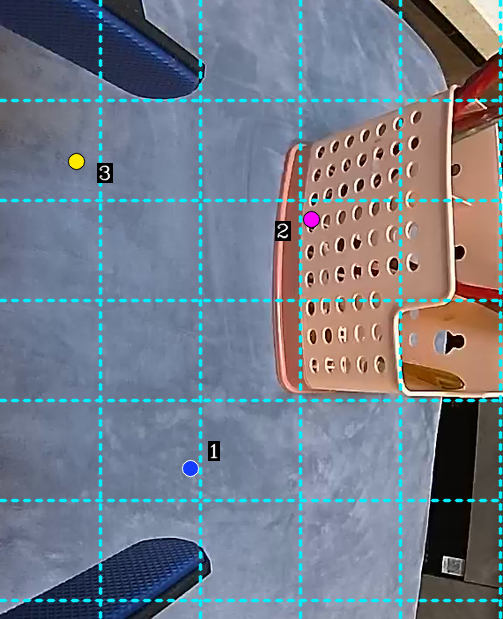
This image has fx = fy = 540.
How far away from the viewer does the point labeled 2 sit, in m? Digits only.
0.371
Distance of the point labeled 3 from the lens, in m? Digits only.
0.301
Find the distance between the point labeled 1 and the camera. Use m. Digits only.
0.332
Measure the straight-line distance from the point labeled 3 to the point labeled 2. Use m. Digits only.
0.163
